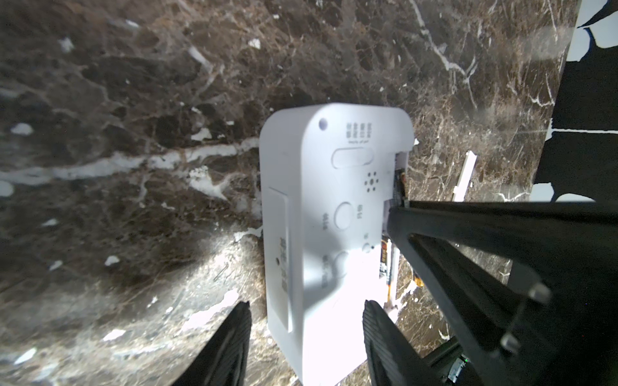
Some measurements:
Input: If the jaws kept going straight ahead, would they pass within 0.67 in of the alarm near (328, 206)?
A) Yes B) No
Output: B) No
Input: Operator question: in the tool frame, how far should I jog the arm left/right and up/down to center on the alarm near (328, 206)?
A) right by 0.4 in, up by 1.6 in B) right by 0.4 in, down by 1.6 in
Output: A) right by 0.4 in, up by 1.6 in
